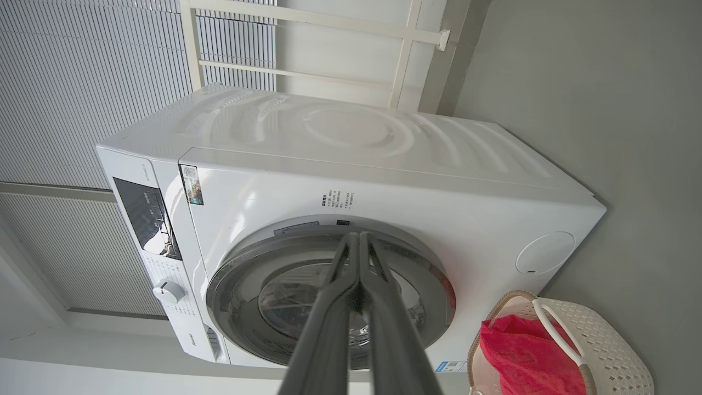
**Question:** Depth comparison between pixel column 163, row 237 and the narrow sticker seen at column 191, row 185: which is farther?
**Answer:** pixel column 163, row 237

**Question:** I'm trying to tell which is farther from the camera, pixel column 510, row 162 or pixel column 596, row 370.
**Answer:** pixel column 510, row 162

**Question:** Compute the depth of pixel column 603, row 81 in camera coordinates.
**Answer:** 48.5 cm

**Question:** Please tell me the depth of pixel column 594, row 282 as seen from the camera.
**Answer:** 47.0 cm

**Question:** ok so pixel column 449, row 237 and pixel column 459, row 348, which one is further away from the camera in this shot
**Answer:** pixel column 459, row 348

